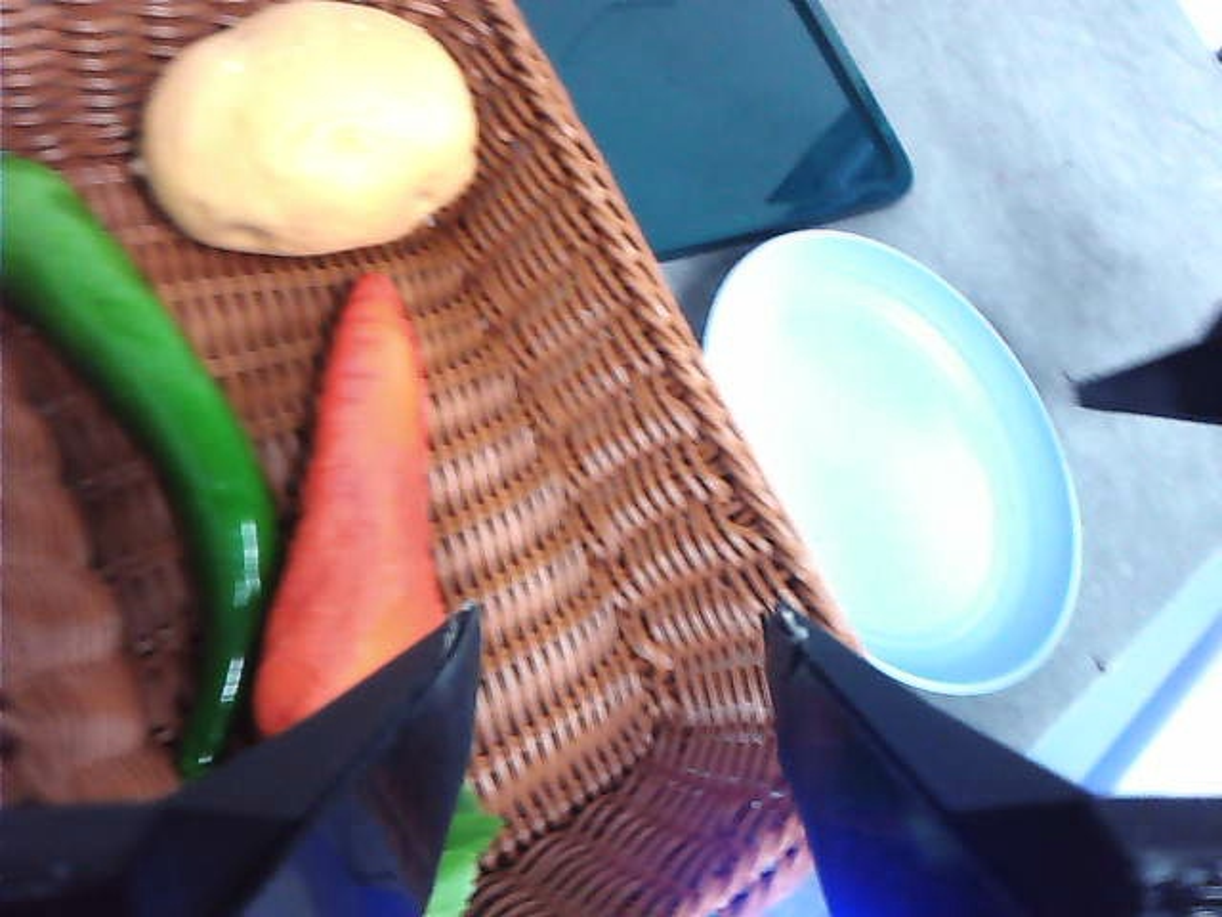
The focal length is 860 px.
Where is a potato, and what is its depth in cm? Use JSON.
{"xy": [310, 125], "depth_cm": 22.1}
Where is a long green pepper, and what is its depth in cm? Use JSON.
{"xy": [163, 409], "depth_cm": 20.7}
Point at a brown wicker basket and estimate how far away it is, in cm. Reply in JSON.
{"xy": [575, 518], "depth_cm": 28.0}
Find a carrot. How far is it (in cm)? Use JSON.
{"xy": [354, 537], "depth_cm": 21.5}
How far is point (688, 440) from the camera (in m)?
0.261
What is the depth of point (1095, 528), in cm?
43.5
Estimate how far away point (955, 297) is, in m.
0.420
